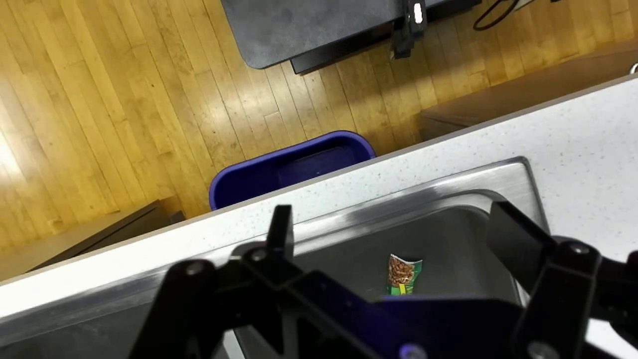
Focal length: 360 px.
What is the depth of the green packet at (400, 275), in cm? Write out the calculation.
True span ≈ 4.2 cm
Edge pixels: (388, 273), (415, 279)
Span in pixels = √((415 - 388)² + (279 - 273)²) = 28 px
Distance from the camera = focal length × true span / span in pixels = 360 × 4.2 / 28 = 54.0 cm
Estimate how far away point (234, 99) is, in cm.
129.1
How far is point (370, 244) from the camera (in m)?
0.57
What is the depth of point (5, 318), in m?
0.49
